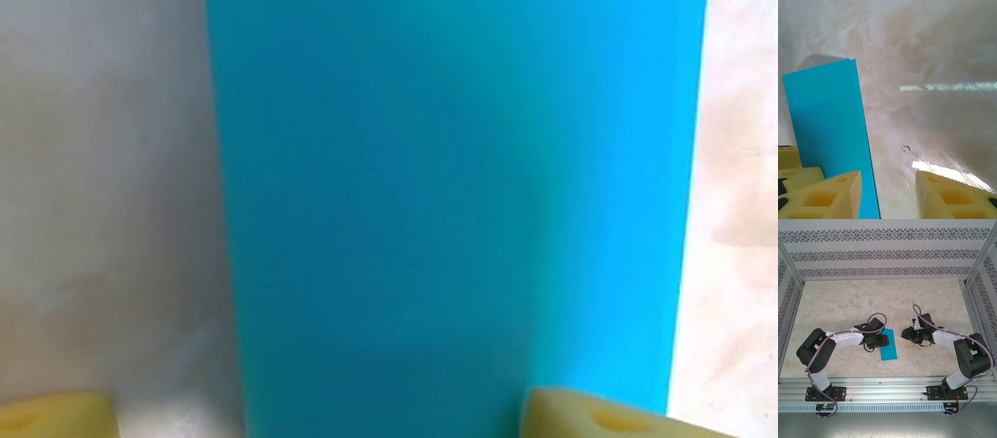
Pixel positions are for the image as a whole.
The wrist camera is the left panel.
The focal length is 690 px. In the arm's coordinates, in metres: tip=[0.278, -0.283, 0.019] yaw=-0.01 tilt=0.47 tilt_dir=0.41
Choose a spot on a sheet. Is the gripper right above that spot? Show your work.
Sheet: at (460, 90)
Going straight down, the gripper lands at: (308, 410)
Error right in the picture ≈ 0.023 m
Error up in the picture ≈ 0.043 m
Picture right, in the arm's axes = (cos(yaw), sin(yaw)) = (cos(-0.01), sin(-0.01)) = (1.000, -0.010)
Picture up, in the arm's axes = (-sin(yaw), cos(yaw)) = (0.010, 1.000)
Move = error right * picture right + error up * picture up = 0.023 * (1.000, -0.010) + 0.043 * (0.010, 1.000) = (0.023, 0.043) m
Target = tip + move = (0.278, -0.283) + (0.023, 0.043) = (0.301, -0.240) m
Length of the move = sqrt(0.023^2 + 0.043^2) = 0.049 m
Lined up (within 0.02 m)? 0.049 >= 0.02, so no
